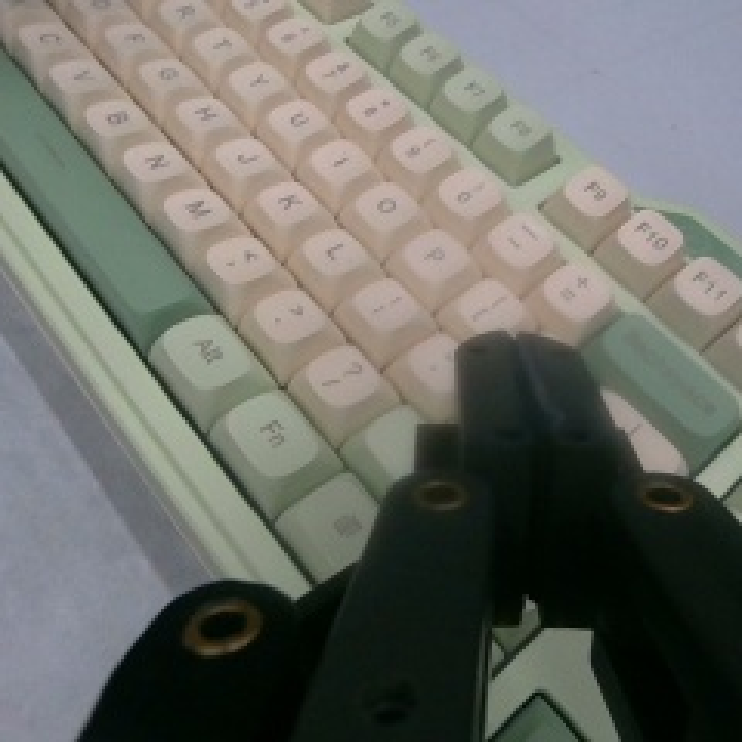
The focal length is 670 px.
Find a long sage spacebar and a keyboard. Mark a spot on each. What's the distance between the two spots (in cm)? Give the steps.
Long sage spacebar: at (128, 267), depth ≈ 14.6 cm
Keyboard: at (267, 193), depth ≈ 16.3 cm
Gap across the image ≈ 3.3 cm
Depth gap = 16.3 - 14.6 = 1.7 cm
Distance = √(gap across the image² + depth gap²) = √(3.3² + 1.7²) = 3.7 cm
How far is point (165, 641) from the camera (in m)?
0.06
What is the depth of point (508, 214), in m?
0.17
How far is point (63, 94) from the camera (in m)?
0.17
